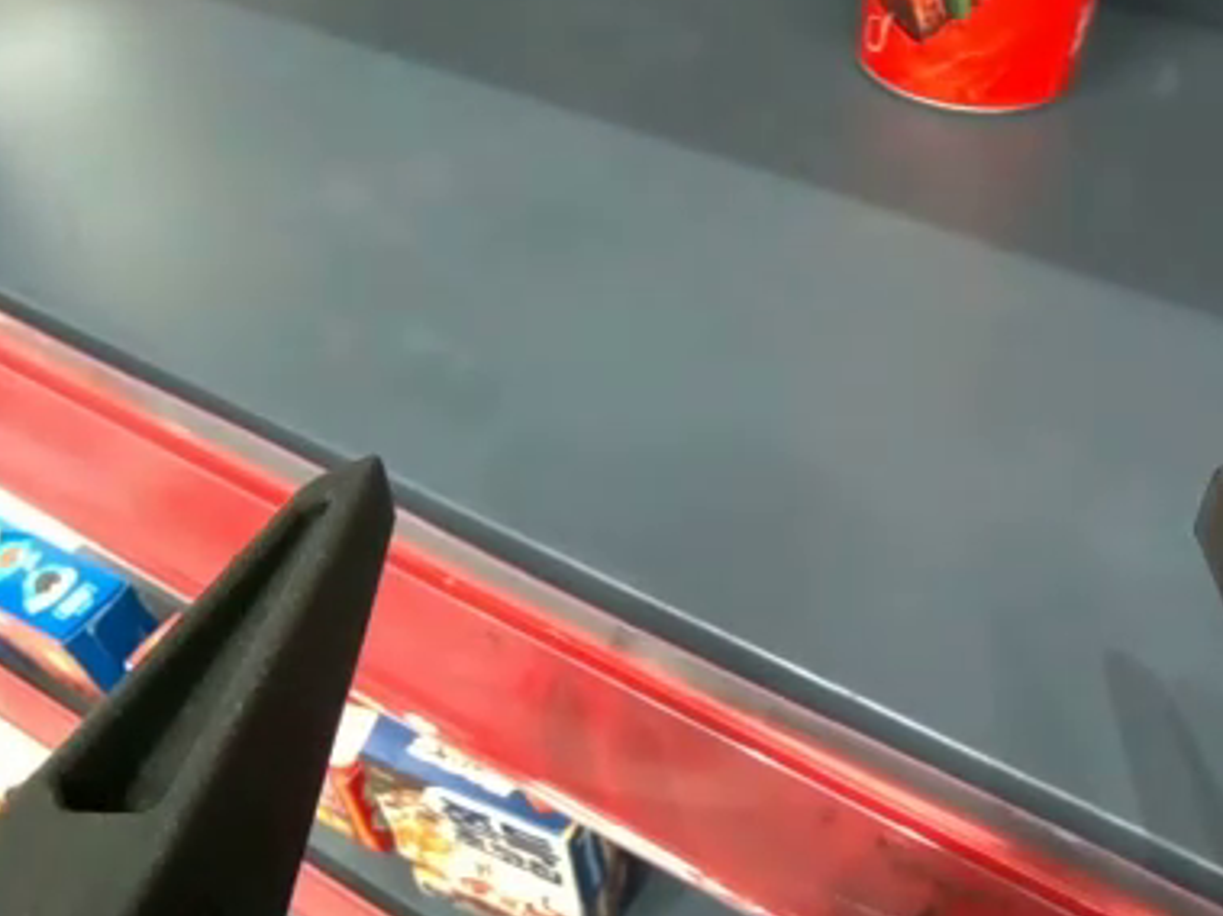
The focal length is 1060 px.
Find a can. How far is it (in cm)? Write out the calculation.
Location: (972, 11)
Endpoints: (863, 30), (1082, 30)
Size in the image = 1082 - 863 = 219 px
Actual size: about 6.0 cm
Depth = focal length * actual size / size in the image = 1060 * 6.0 / 219 = 29.0 cm
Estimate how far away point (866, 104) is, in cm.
27.9
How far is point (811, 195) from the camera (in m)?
0.255
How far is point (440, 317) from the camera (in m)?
0.223
